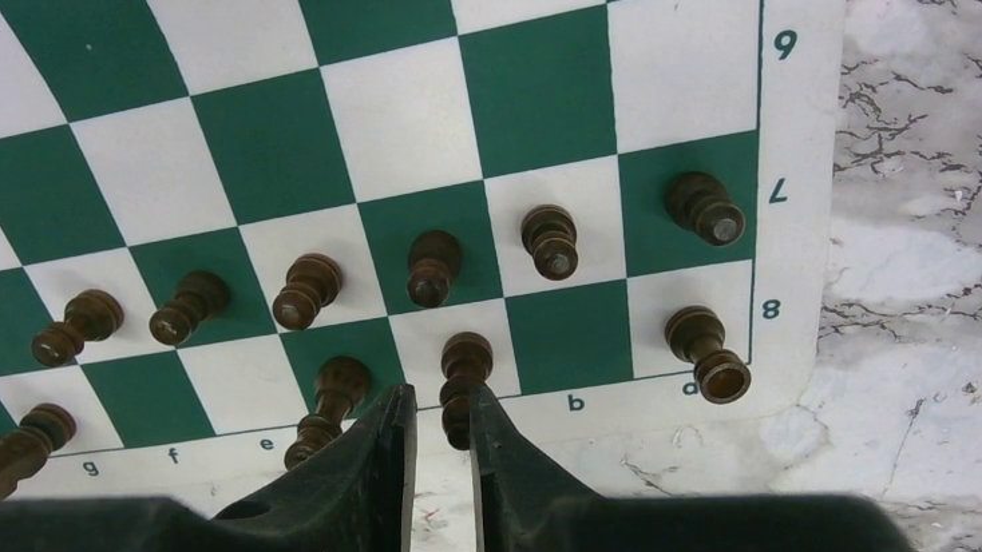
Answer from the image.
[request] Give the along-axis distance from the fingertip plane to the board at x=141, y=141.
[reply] 0.062 m more.
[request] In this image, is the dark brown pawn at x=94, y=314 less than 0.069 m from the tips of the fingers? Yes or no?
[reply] No
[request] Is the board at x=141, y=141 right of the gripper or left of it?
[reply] For the board at x=141, y=141, it's left.
